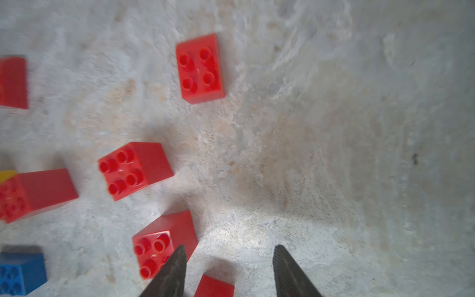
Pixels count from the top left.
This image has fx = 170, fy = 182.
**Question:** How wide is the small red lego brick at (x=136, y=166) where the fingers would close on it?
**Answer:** 31 millimeters

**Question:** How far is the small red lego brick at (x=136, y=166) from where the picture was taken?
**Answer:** 120 millimeters

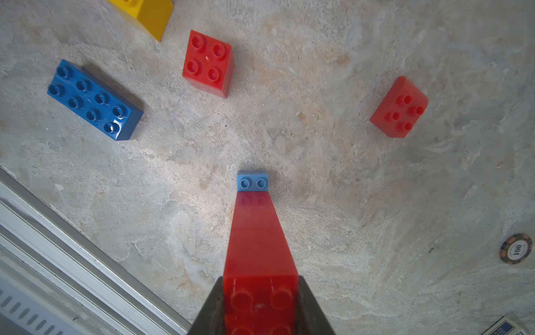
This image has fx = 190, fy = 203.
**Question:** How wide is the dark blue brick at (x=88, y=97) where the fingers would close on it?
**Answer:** 32 millimeters

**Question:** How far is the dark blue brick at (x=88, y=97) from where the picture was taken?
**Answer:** 154 millimeters

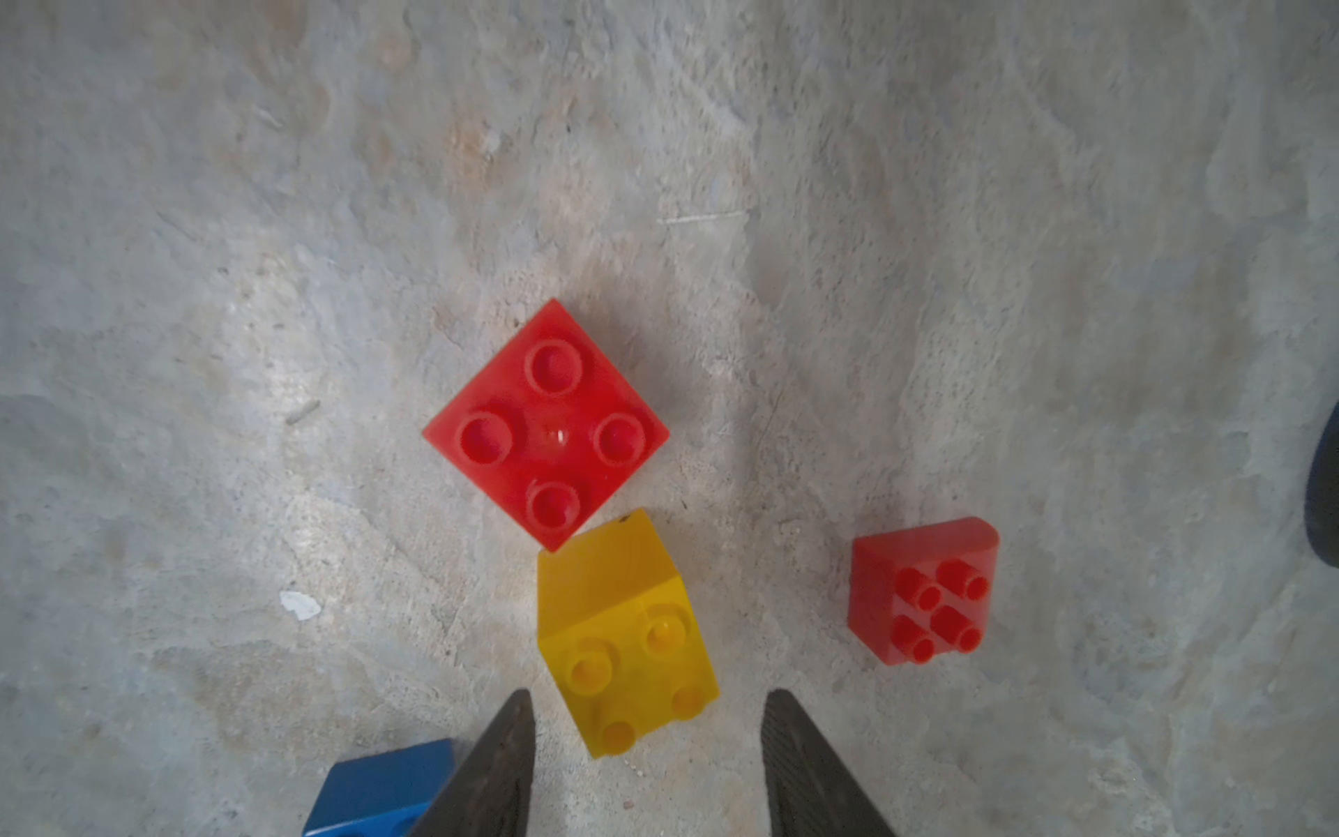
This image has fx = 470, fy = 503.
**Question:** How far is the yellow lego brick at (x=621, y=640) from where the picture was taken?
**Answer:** 103 millimeters

